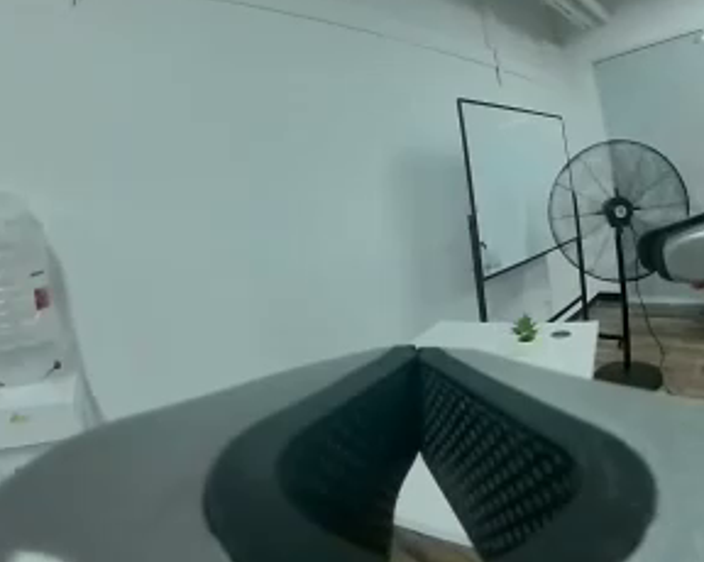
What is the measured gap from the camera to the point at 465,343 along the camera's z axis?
3.972 ft

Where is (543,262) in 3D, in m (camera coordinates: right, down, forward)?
(1.403, -0.079, 2.531)

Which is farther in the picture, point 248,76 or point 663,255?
point 248,76

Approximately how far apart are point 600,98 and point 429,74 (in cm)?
203.6

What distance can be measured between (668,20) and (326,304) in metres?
3.450

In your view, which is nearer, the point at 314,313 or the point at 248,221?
the point at 248,221

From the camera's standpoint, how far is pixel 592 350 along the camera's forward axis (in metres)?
0.921

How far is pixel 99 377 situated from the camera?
45.38 inches

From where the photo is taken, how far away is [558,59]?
2692 mm

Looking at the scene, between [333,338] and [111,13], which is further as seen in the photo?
[333,338]

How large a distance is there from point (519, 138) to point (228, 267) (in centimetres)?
162.4

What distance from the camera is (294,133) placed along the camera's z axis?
4.668ft

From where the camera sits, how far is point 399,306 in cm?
181.1

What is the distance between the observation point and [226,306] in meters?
1.366

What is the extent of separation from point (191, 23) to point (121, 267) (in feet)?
3.006

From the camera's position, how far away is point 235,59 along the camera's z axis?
124.6 cm

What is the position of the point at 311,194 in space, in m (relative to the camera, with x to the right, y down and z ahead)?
(-0.171, -0.349, 1.496)

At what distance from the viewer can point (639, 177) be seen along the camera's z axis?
1519 mm

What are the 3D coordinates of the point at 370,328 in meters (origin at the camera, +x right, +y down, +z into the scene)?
(0.081, 0.217, 1.726)

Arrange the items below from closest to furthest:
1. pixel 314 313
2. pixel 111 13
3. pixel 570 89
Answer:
pixel 111 13
pixel 314 313
pixel 570 89

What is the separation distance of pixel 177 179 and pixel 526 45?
9.294 ft

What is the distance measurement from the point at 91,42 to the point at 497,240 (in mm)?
1879

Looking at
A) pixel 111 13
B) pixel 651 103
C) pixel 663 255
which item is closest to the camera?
pixel 663 255
